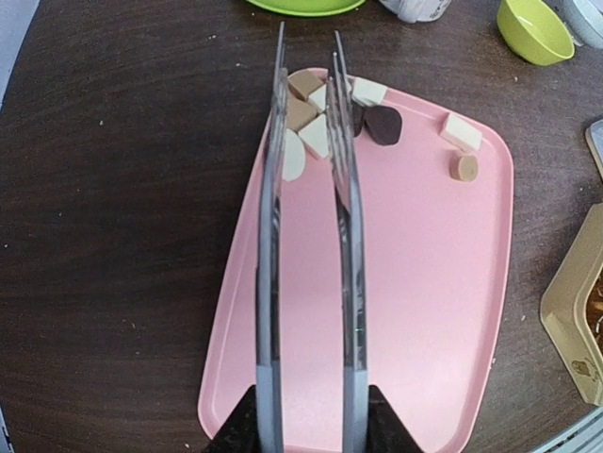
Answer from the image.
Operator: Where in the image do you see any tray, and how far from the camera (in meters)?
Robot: <424, 284>, 0.234 m
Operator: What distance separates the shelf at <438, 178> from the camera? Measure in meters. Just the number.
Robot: No shelf in this image.
